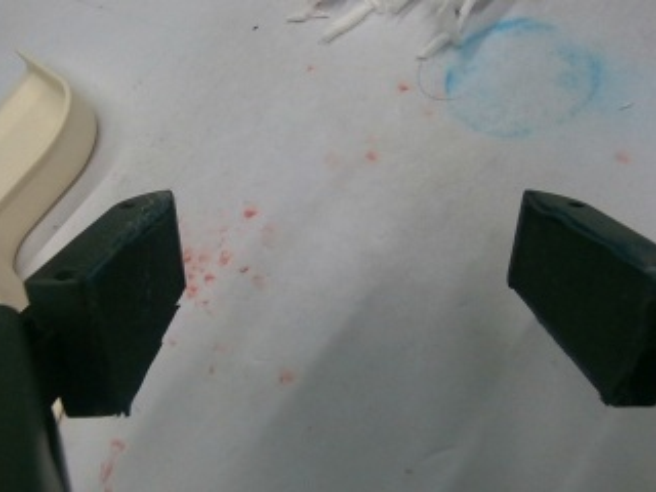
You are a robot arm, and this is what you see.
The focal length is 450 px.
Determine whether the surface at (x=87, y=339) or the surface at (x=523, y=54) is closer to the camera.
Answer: the surface at (x=87, y=339)
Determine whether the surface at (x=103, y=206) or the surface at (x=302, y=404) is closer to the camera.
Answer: the surface at (x=302, y=404)
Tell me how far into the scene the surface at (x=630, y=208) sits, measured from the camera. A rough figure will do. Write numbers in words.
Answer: one hundred fifteen millimetres
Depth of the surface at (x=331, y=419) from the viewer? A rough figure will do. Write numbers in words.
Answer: one hundred seventeen millimetres
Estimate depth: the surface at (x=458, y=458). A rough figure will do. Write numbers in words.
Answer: one hundred four millimetres
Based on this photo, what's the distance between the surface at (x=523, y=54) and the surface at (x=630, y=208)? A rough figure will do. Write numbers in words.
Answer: sixty-three millimetres
